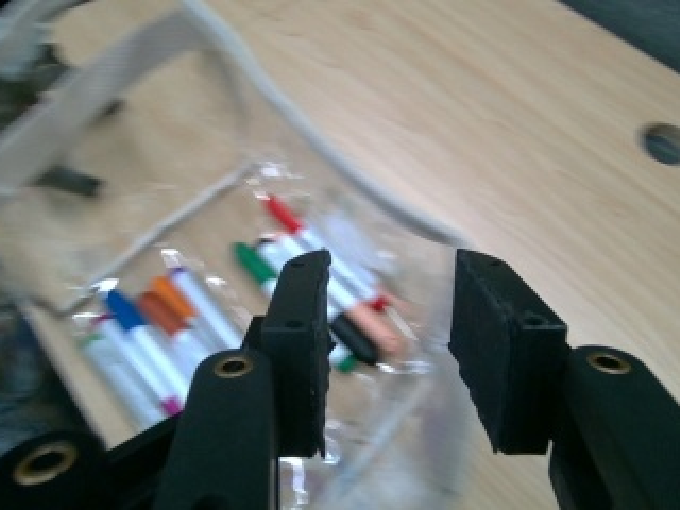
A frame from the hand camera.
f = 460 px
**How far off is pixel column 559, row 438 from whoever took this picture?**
About 7 centimeters from the camera.

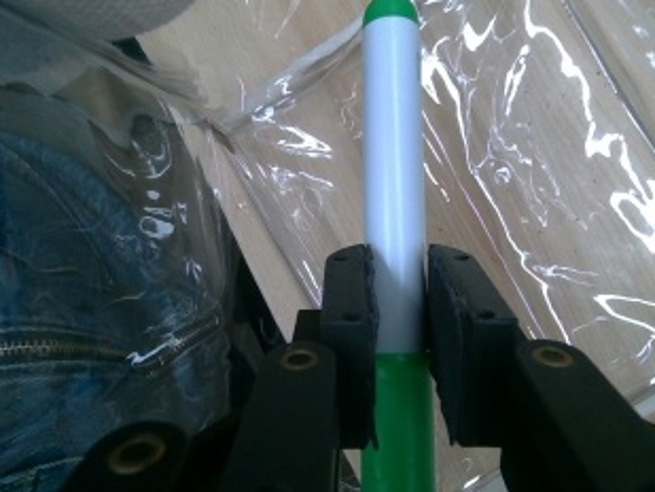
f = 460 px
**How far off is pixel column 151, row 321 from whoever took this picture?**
About 26 centimeters from the camera.

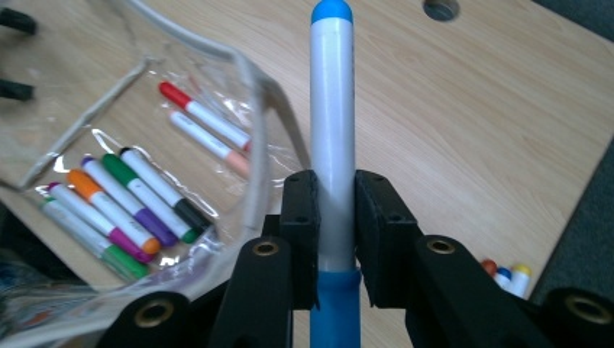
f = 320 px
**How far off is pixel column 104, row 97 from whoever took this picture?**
About 36 centimeters from the camera.

